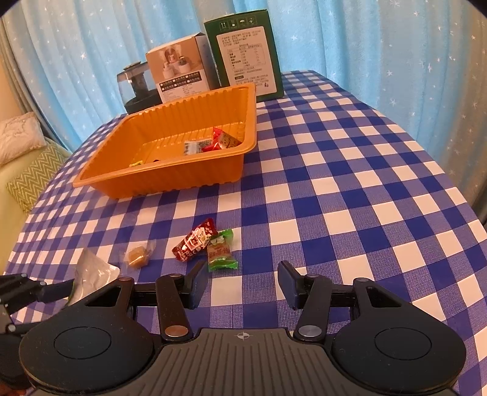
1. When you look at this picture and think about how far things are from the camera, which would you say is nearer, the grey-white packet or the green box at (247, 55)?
Of the grey-white packet and the green box at (247, 55), the camera is closer to the grey-white packet.
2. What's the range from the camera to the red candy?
In this image, the depth of the red candy is roughly 214mm.
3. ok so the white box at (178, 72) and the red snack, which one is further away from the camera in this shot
Between the white box at (178, 72) and the red snack, the one lying at greater depth is the white box.
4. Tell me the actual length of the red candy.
The object referred to as the red candy is roughly 51mm long.
